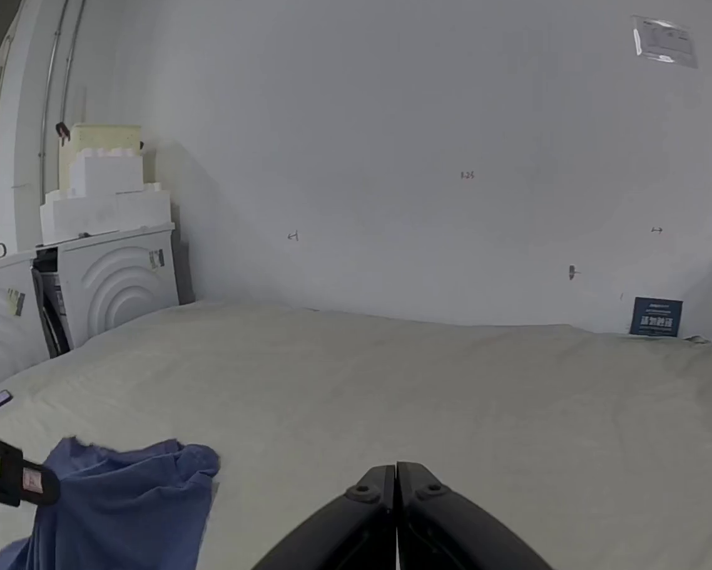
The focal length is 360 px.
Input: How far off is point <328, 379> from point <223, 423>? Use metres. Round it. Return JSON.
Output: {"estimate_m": 0.24}
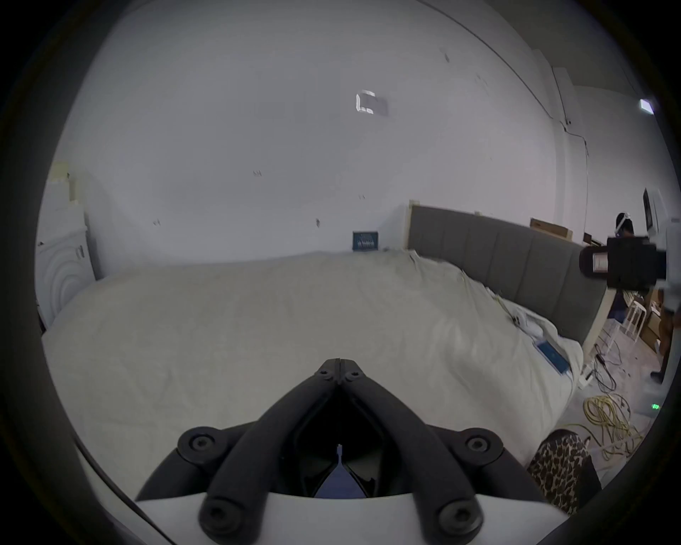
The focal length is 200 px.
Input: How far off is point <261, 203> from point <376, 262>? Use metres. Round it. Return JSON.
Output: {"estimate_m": 0.70}
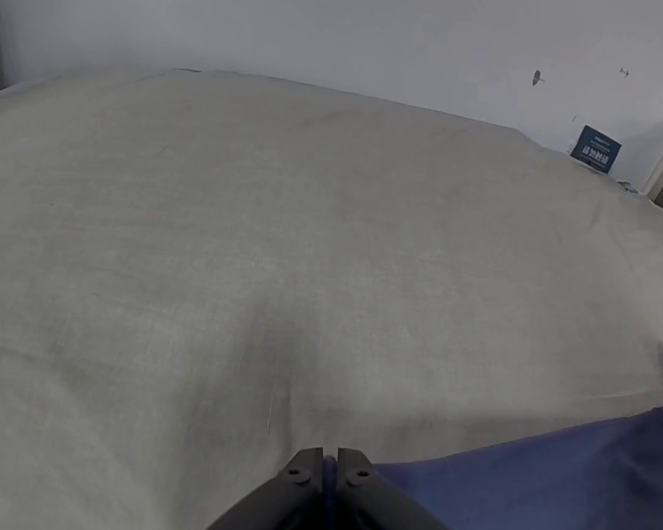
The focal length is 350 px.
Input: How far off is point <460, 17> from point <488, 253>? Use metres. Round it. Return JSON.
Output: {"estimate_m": 0.69}
